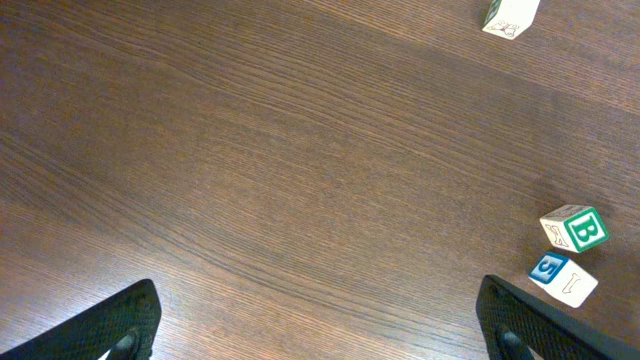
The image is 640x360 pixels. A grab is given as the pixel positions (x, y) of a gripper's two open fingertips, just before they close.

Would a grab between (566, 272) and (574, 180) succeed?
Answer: No

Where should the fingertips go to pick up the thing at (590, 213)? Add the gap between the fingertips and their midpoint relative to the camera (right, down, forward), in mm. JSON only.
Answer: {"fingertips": [[526, 198], [610, 244]], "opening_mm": 85, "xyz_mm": [225, 37, 294]}

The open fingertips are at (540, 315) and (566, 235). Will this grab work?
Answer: No

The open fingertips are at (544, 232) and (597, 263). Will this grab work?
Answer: No

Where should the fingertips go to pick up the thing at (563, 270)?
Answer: [[512, 262], [592, 298]]

